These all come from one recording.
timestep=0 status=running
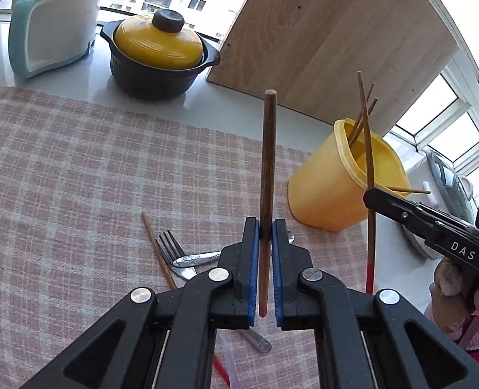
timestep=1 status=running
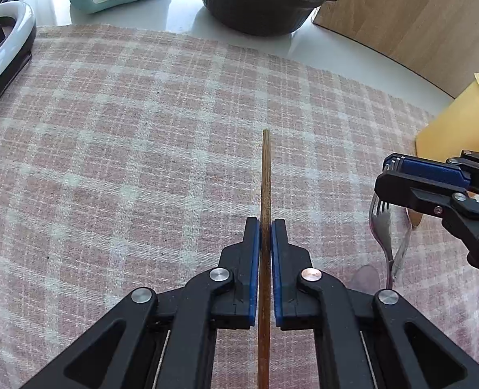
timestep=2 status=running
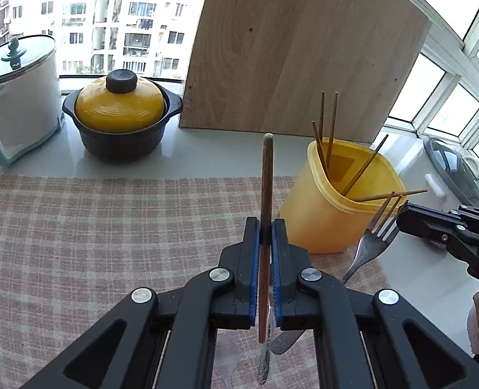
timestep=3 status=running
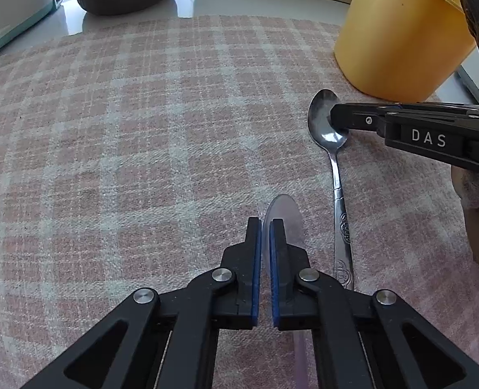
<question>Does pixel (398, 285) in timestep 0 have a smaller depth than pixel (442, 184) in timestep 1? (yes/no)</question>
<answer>No</answer>
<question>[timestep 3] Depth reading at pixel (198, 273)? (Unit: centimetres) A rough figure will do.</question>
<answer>13 centimeters</answer>
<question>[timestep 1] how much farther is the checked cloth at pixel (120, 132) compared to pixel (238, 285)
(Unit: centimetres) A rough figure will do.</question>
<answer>10 centimeters</answer>
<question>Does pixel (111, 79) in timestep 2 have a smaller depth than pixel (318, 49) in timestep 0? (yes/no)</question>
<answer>Yes</answer>
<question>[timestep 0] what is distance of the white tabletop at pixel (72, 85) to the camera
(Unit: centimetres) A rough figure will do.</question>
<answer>29 centimeters</answer>
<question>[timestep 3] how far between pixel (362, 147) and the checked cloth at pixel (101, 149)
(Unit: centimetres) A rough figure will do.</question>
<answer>20 centimeters</answer>
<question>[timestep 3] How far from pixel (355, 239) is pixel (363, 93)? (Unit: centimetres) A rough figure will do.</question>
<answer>16 centimeters</answer>
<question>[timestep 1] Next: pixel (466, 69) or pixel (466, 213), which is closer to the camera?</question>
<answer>Pixel (466, 213)</answer>
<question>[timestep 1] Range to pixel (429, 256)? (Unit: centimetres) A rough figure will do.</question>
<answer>22 centimeters</answer>
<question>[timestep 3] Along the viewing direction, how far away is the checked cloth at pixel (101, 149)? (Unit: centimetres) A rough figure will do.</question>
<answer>15 centimeters</answer>
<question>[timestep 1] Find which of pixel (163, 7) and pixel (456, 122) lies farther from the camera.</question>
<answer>Pixel (163, 7)</answer>
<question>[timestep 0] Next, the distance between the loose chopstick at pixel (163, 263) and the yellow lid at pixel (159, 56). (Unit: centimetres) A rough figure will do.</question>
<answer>26 centimeters</answer>
